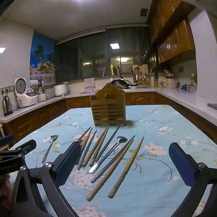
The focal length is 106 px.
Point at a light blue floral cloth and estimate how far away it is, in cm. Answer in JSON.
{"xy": [156, 191], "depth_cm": 14.5}
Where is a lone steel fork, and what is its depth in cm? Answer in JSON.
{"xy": [49, 148], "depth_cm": 28.2}
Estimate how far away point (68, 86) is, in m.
2.044
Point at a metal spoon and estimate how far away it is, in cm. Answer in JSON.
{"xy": [109, 153], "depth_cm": 27.2}
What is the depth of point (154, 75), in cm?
175.4
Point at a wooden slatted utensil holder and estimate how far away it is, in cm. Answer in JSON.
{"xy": [108, 109], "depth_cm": 44.3}
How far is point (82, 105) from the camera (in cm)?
156.4
